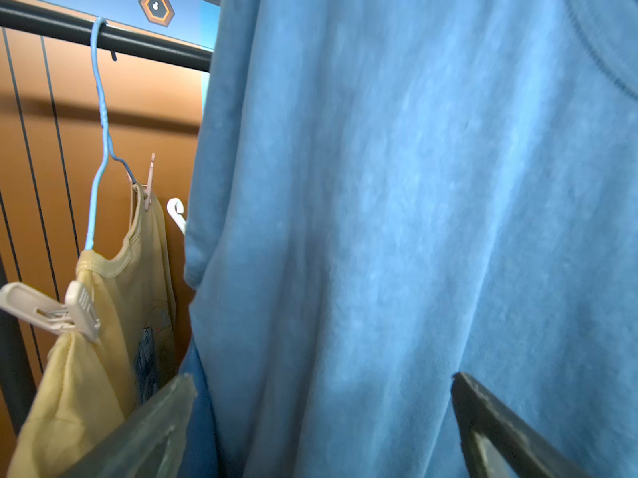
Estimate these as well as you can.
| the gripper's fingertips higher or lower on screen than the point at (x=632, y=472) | Higher. |
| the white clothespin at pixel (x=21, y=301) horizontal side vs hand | Left. |
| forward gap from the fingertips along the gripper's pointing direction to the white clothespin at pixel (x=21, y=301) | 50 mm. |
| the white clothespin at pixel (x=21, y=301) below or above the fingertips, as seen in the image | Above. |
